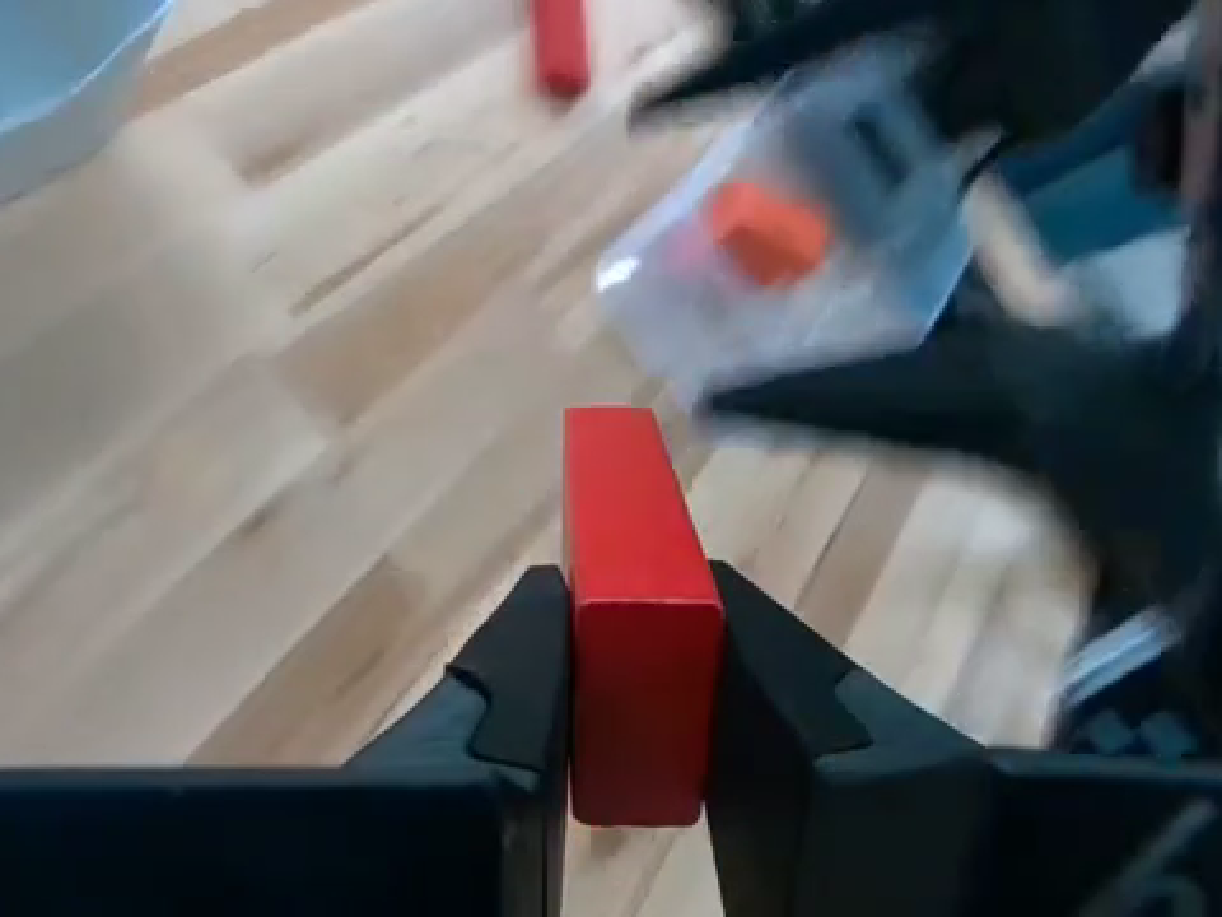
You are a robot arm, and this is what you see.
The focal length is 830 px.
1. Is the gripper opening of 7 cm too narrow to fit around the orange block seen at 767,227? (yes/no)
No.
2. When the red block seen at 647,615 is the comparison point, does the orange block seen at 767,227 sit closer to the camera or farther from it?
farther
3. Would a finger opening of 3 cm be wide enough for the red block seen at 647,615? (yes/no)
Yes.
4. On screen, must the red block seen at 647,615 move down or up to reach the orange block seen at 767,227?
up
